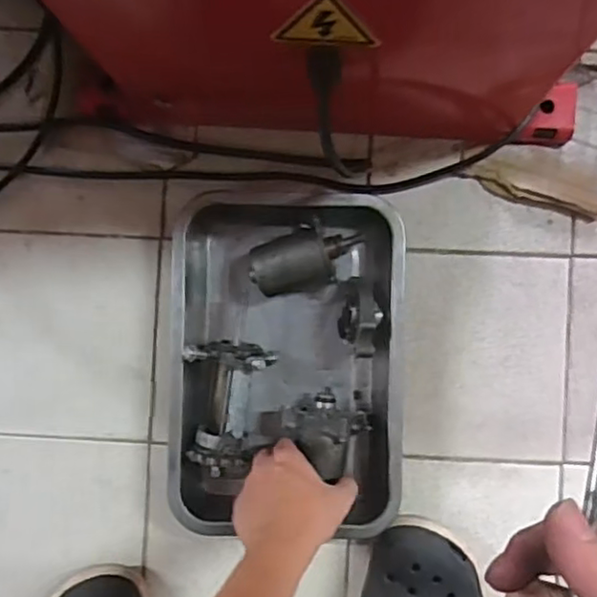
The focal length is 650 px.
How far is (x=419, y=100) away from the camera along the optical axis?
2.100 ft

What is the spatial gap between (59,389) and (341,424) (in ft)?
0.933

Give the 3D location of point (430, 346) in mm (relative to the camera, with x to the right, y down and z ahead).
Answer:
(129, 47, 637)

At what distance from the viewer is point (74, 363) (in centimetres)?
65.0

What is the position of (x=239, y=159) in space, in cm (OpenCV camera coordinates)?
(-6.0, -14.1, 66.5)

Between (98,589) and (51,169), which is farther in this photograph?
(51,169)

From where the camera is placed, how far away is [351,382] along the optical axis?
0.640 metres

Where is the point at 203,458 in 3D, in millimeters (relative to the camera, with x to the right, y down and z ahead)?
(-85, 143, 586)

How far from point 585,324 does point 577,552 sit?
493 mm

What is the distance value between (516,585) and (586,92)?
56.1 centimetres

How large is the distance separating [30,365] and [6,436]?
77mm

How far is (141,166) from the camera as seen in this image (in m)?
0.659

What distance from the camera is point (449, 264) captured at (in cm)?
63.2

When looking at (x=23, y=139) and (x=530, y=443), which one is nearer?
(x=530, y=443)

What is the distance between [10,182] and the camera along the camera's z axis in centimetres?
65.6

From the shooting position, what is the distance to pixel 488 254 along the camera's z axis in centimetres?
62.9

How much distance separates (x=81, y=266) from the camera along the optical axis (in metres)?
0.652

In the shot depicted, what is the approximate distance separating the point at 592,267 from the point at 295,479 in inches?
14.28

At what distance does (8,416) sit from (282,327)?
289 mm

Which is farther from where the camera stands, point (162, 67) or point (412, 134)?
point (412, 134)

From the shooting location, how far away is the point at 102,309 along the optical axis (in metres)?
0.651
